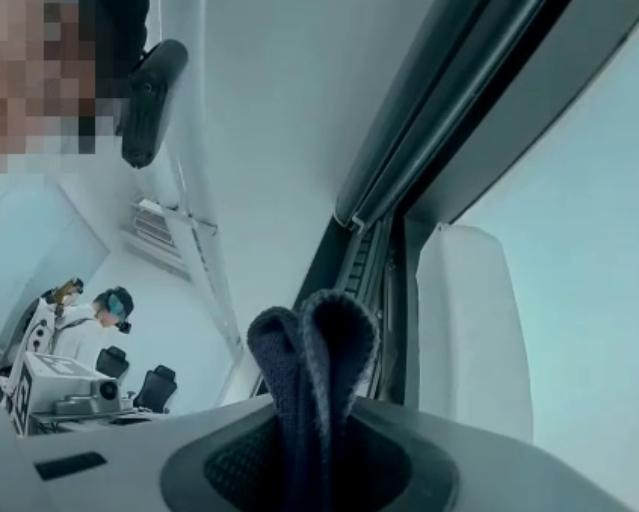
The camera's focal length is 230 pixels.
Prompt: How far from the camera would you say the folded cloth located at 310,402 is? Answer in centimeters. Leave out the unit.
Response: 7.2

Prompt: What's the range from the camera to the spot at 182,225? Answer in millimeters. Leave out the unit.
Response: 1055

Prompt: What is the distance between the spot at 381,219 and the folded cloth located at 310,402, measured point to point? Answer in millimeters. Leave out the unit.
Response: 181

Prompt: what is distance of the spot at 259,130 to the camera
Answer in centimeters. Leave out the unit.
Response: 31.5

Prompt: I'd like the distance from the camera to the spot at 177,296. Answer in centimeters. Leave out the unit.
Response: 341.1

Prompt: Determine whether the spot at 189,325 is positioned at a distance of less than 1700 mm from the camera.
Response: no

